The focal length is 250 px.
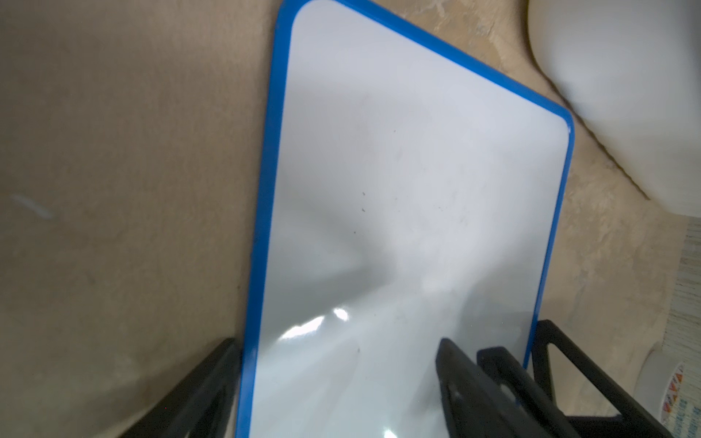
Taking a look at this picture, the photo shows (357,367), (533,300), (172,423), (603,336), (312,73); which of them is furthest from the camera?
(603,336)

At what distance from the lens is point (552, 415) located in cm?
11.2

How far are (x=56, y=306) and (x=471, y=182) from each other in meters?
0.152

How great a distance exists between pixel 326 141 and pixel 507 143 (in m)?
0.101

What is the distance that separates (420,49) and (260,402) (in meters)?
0.141

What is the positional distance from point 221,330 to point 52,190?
5.5 centimetres

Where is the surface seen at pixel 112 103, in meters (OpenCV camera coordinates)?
(-0.058, -0.026, 0.063)

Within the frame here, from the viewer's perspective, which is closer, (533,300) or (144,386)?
(144,386)

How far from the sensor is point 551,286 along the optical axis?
6.71 inches

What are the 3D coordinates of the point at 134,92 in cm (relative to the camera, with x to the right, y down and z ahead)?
(-5.4, -2.9, 6.4)

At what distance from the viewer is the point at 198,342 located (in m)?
0.076

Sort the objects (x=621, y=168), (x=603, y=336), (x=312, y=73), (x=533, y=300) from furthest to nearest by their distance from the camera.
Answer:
(x=603, y=336), (x=621, y=168), (x=533, y=300), (x=312, y=73)

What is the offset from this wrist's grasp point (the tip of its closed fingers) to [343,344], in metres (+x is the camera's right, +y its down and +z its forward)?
(0.001, 0.000, 0.006)

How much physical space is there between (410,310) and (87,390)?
0.366 feet

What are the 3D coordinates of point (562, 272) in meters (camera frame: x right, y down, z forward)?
(0.158, 0.040, 0.174)

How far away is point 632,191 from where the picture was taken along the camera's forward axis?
0.664 ft

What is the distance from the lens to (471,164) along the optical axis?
0.387ft

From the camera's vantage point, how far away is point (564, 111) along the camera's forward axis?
142 millimetres

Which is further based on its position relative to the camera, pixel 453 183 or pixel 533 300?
pixel 533 300

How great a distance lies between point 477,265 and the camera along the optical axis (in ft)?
0.428

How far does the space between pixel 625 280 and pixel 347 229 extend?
0.293 m

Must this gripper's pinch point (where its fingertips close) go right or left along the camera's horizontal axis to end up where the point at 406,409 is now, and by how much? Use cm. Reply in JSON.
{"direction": "right", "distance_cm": 3.3}

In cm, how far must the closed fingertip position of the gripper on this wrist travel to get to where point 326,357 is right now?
0.8

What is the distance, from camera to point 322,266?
92mm

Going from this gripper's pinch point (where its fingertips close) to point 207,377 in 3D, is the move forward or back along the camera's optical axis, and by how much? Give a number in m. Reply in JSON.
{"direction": "back", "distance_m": 0.021}

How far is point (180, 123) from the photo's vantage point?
0.227ft

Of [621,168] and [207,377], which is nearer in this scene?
[207,377]
